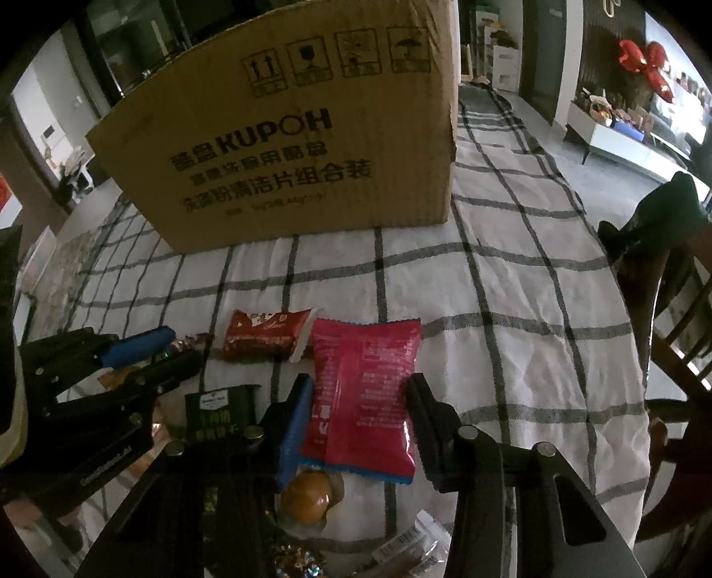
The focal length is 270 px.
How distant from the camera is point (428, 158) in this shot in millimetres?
129

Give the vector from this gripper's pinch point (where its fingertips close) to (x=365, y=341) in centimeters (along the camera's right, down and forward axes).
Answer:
(0.1, -1.9, 0.4)

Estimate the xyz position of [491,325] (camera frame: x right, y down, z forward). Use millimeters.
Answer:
(72, 11, 139)

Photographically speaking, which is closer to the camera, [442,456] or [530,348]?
[442,456]

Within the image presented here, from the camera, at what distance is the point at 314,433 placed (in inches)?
4.38

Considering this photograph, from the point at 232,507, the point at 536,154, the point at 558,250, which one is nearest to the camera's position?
the point at 232,507

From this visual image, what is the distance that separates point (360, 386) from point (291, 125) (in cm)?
13.1

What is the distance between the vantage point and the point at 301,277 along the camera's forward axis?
17.6cm

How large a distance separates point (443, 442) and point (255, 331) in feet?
0.363

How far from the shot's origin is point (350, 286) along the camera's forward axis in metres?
0.167

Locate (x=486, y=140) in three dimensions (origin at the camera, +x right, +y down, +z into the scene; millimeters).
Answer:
(136, -179, 235)

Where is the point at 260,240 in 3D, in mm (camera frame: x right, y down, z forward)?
(-77, -51, 198)

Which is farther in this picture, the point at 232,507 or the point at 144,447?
the point at 144,447

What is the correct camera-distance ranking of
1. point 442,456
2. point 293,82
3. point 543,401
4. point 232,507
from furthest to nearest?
1. point 543,401
2. point 293,82
3. point 442,456
4. point 232,507

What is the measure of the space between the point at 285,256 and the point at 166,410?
5.50 inches

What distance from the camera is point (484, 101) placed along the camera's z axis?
0.951ft

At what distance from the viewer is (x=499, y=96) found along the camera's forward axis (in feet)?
0.961

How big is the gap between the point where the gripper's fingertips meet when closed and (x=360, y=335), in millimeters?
23

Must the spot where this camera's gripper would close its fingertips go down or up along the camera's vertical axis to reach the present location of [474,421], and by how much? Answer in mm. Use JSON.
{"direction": "down", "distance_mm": 20}

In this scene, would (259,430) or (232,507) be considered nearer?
(232,507)

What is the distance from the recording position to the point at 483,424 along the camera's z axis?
0.379 feet

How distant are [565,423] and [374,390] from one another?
105 millimetres

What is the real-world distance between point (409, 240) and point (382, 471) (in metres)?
0.139

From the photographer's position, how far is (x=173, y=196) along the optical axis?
0.484 ft

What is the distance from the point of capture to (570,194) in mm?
176

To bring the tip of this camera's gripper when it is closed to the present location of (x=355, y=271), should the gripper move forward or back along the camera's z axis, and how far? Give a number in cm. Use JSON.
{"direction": "forward", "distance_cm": 4.2}

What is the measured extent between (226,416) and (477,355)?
0.136 meters
